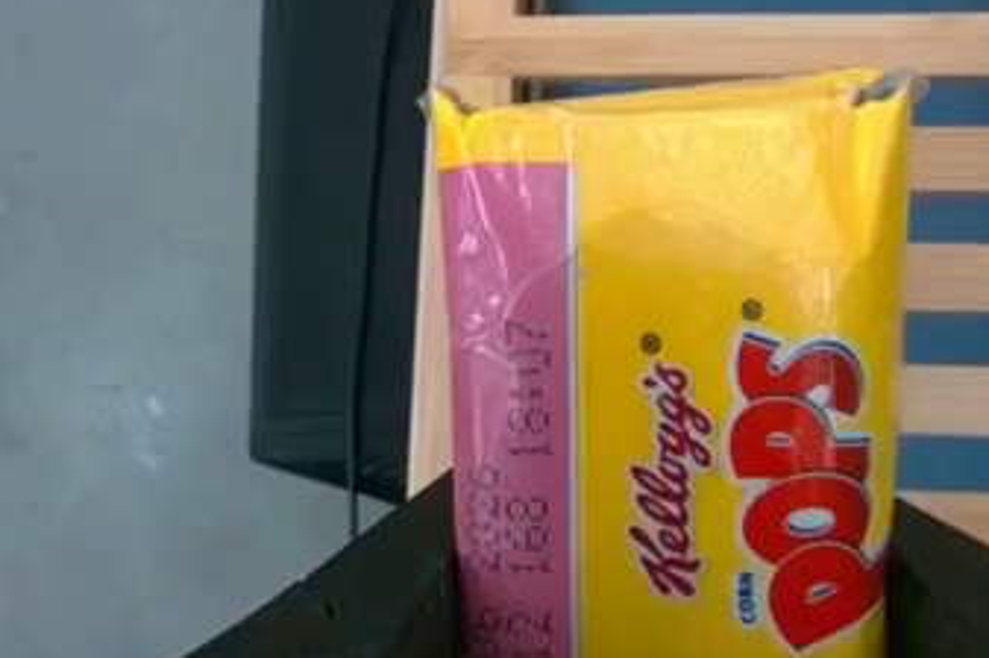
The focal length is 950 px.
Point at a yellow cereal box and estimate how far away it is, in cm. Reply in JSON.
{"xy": [676, 221], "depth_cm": 7.7}
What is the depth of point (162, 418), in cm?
126.6
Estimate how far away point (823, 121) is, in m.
0.08
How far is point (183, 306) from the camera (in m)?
1.28
